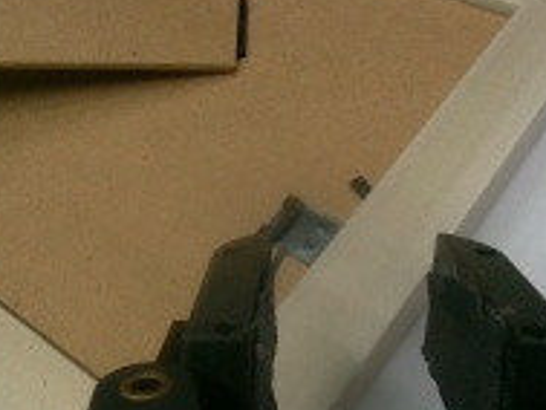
Operator: How far back from the lens is point (143,238) (metres)? Return JSON.
Robot: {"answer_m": 0.160}
Operator: How far back from the lens is the small metal clip at (301,232) (metres)? Return JSON.
Robot: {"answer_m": 0.154}
Operator: how far away is point (143,238) from the small metal clip at (301,232)
In metres, please. Return JSON.
Robot: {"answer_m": 0.040}
Operator: Which is closer to where the photo was taken from, point (325,278) or point (195,108)? Return JSON.
Robot: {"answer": "point (325,278)"}
Operator: Hey, which is nearer the camera, point (232,197) or point (203,327)? Return JSON.
Robot: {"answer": "point (203,327)"}
Operator: Estimate the distance between the camera and point (408,125). In metres, please. Return JSON.
Robot: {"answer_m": 0.172}
Operator: Check whether the distance from the camera to point (379,160) is below 0.1 meters. Return JSON.
Robot: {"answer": false}
Operator: Distance, point (203,327) to point (408,125) (metres)? Return JSON.
Robot: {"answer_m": 0.114}
